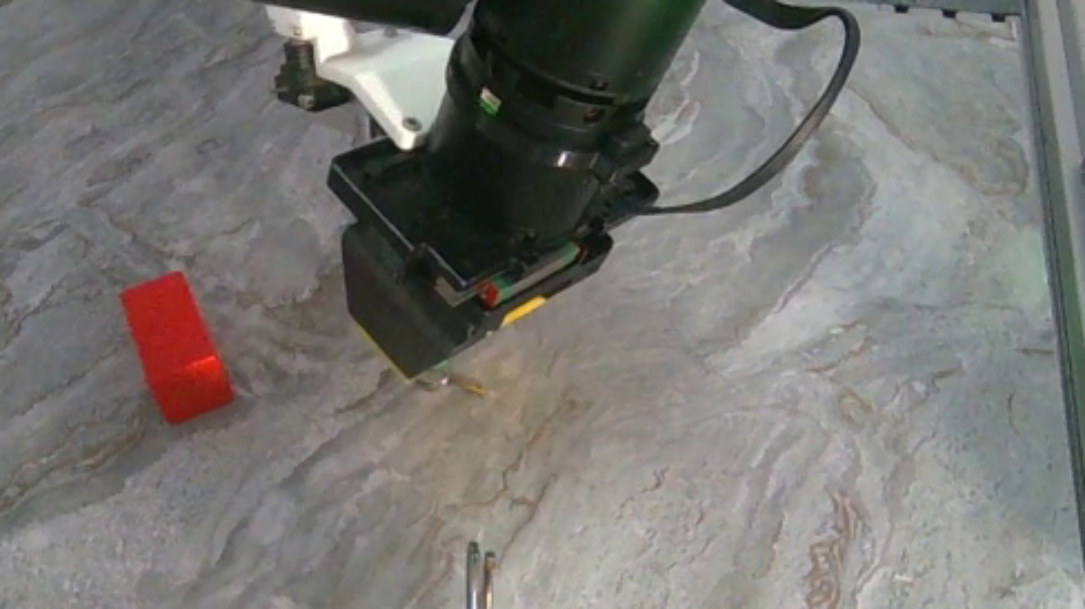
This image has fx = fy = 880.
For my lab report, what is the width of the red block seen at (187, 378)? No need to be exact.
=> around 3 centimetres
Depth estimate for the red block seen at (187, 378), please. No need to be exact.
=> around 36 centimetres
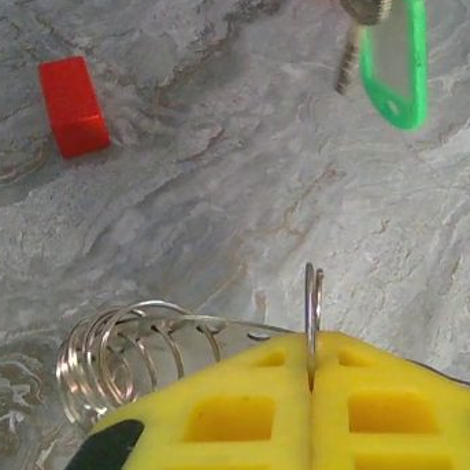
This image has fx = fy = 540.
Depth estimate for the red block seen at (69, 93), please. No need to be exact.
=> around 33 centimetres
